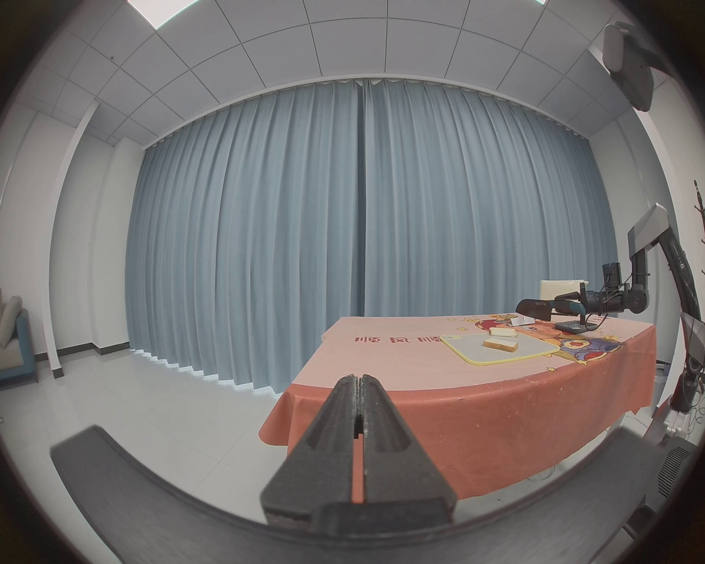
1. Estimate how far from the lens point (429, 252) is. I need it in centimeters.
About 125.9 centimeters.
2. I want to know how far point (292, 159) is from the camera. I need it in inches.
Estimated at 52.7 inches.
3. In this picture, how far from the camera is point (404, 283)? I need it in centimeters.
That's 125.9 centimeters.
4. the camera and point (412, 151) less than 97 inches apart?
Yes
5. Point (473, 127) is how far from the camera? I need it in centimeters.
Looks like 122.1 centimeters.
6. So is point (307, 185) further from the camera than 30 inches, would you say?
Yes
